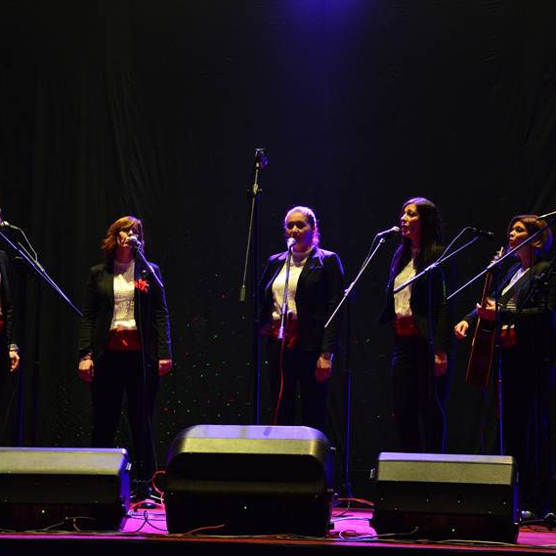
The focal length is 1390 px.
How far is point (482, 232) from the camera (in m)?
7.17
